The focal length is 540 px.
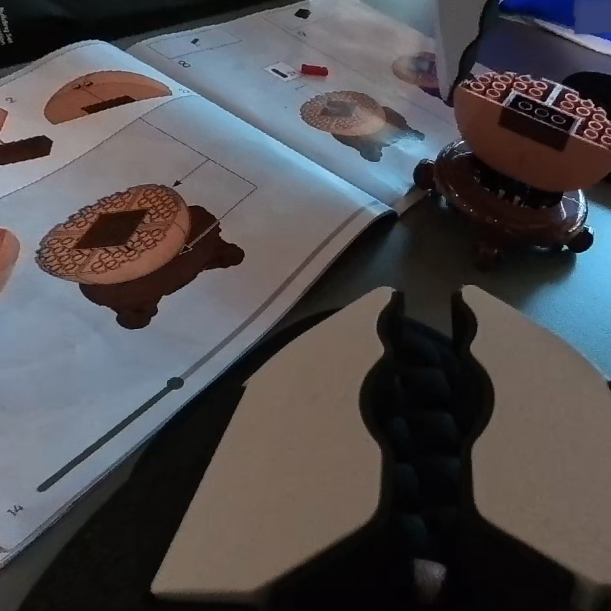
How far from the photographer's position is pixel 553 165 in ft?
0.751

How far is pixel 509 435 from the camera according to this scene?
78 millimetres

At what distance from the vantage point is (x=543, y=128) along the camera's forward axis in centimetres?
22.4

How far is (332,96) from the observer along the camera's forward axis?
32.8cm

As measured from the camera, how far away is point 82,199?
0.801 ft

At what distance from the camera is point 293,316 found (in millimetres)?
216

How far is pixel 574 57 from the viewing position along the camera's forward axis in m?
0.426

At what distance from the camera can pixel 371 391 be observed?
0.093 metres
